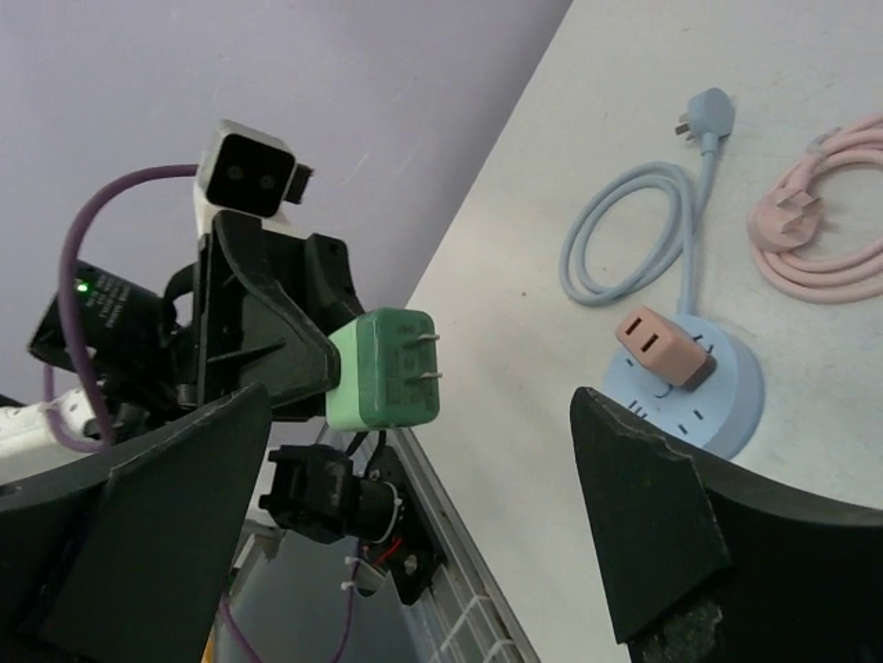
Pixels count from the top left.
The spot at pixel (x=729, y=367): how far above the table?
About 2.9 centimetres
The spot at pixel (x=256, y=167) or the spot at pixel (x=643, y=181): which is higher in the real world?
The spot at pixel (x=256, y=167)
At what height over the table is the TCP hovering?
About 24.6 centimetres
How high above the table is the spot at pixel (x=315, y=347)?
About 25.6 centimetres
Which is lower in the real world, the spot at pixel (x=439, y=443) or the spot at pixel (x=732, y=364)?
The spot at pixel (x=439, y=443)
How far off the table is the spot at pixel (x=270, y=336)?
About 26.7 centimetres
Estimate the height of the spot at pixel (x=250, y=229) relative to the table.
About 28.7 centimetres
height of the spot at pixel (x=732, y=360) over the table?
About 2.9 centimetres
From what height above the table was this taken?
About 31.7 centimetres
